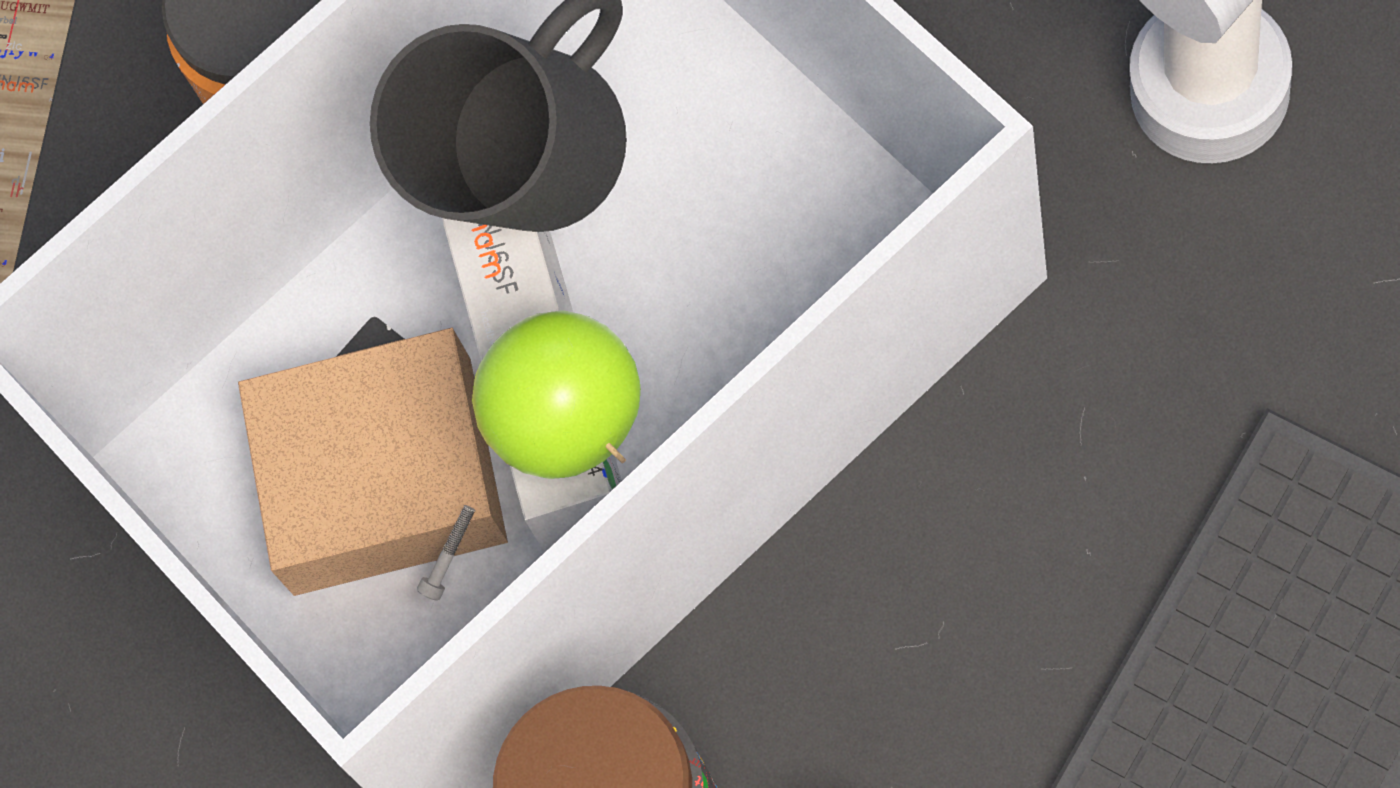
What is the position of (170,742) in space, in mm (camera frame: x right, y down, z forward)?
(-239, 157, 1477)

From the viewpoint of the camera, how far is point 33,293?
54.50 inches

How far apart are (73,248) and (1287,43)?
1.801ft

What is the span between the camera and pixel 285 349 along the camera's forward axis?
5.023 ft

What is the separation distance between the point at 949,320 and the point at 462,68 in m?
0.239

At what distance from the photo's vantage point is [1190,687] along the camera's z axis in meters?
1.406

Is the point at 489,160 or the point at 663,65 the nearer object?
the point at 489,160

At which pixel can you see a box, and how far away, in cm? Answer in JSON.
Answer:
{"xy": [369, 461], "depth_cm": 146.0}

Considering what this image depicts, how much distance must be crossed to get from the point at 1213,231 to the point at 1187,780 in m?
0.259

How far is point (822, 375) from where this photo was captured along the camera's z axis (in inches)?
53.84

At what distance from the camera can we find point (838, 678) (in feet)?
4.743

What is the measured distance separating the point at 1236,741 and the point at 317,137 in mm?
483

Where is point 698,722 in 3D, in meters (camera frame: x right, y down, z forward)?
(-0.001, 0.145, 1.448)

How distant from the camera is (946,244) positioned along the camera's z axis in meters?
1.363

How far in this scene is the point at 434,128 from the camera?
4.627 feet

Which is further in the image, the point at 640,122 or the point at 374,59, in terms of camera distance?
the point at 640,122

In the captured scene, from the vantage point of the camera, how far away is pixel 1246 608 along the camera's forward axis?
4.640 feet

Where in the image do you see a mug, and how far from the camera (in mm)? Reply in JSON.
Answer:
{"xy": [494, 123], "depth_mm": 1435}
